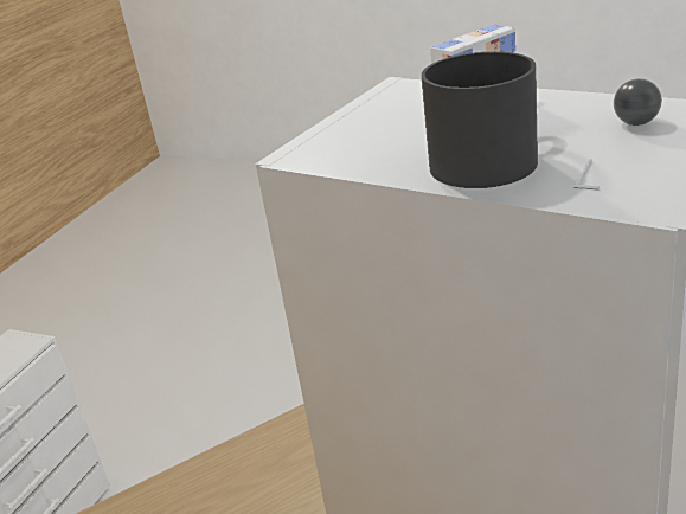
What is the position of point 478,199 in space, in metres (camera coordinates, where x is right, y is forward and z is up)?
(0.105, 0.659, 0.044)

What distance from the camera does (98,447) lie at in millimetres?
2642

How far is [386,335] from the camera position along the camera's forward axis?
789mm

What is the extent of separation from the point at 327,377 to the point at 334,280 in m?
0.128

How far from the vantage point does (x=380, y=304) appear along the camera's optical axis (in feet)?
2.537

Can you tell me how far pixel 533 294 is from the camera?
671 millimetres

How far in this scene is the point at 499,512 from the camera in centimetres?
82.1

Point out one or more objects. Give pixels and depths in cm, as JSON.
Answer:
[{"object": "mug", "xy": [481, 119], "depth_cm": 64.6}, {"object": "ball", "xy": [638, 102], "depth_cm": 71.5}]

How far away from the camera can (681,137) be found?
0.706 metres

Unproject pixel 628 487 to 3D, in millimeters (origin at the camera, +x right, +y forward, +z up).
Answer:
(240, 713, -194)

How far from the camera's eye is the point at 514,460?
0.774 m

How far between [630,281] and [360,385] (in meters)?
0.318

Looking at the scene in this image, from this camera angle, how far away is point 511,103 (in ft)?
2.112
